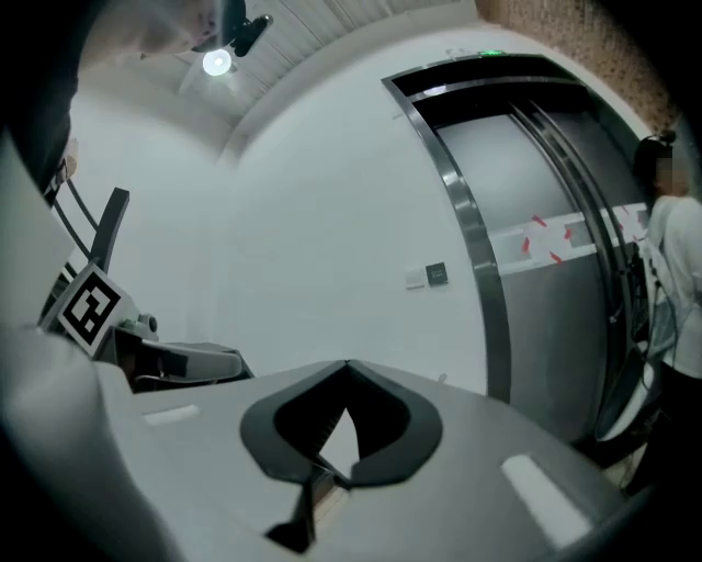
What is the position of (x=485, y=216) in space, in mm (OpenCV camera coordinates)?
(681, -324, 679)

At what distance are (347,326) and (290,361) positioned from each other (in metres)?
0.474

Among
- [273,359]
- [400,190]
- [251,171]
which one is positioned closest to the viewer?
[400,190]

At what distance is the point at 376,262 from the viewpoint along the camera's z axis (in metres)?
0.766

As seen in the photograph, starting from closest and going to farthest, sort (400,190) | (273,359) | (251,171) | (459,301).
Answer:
(459,301) < (400,190) < (273,359) < (251,171)

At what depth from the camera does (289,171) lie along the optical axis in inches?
45.36

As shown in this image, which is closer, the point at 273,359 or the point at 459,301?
the point at 459,301

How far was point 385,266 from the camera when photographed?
2.449ft

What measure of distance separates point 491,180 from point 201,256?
2.847 meters

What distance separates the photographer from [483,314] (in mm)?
541

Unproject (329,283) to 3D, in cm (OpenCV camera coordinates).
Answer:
(-11.6, 1.8, 86.7)

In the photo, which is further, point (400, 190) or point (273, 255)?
point (273, 255)

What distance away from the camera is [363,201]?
832mm

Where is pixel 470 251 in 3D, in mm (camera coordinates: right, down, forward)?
(486, -117, 591)

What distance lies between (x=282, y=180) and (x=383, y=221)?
0.971m

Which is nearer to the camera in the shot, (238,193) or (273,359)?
(273,359)

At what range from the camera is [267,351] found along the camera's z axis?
1.035m

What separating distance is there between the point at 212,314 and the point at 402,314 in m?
1.976

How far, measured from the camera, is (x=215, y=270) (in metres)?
1.542

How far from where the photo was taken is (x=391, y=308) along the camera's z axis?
71.3cm

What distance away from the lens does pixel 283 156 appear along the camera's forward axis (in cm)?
123.8

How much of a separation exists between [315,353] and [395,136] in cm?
134.9

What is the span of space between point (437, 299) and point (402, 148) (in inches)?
32.59
